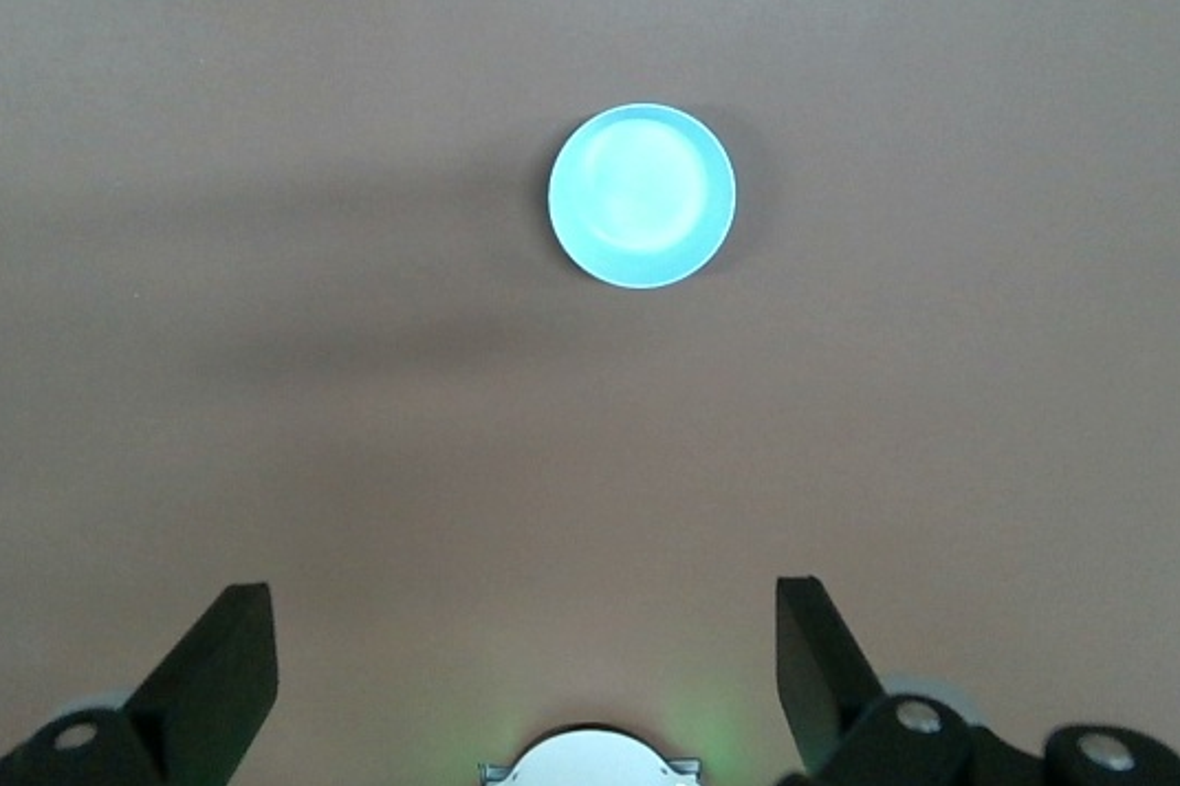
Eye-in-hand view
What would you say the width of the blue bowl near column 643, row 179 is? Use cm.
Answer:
12.2
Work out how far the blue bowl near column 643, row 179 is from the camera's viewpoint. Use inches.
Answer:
22.9
